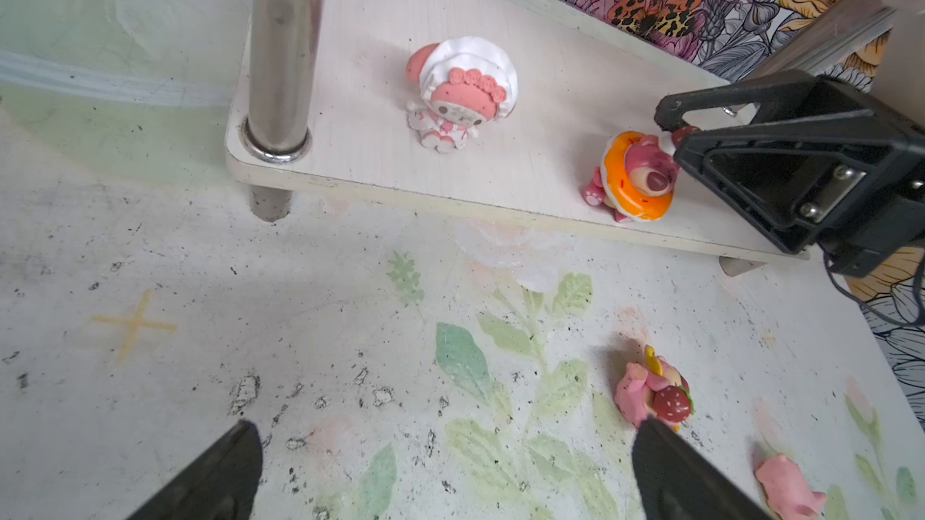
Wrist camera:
how much the gripper must go left-right, up-down and front-back for touching the toy at <462, 72>? Tell me briefly.

Head 0.3 inches right, 2.6 inches up and 5.0 inches forward.

Looking down the gripper's axis, how far ahead of the tips is the yellow cross? Tell me briefly.

About 3.4 inches along the axis.

Let me know the depth of the red strawberry at <673, 406>. Tell me briefly.

Depth: 9.8 inches.

The yellow cross, relative to the gripper: left side or right side? Tell me briefly.

Left, that's it.

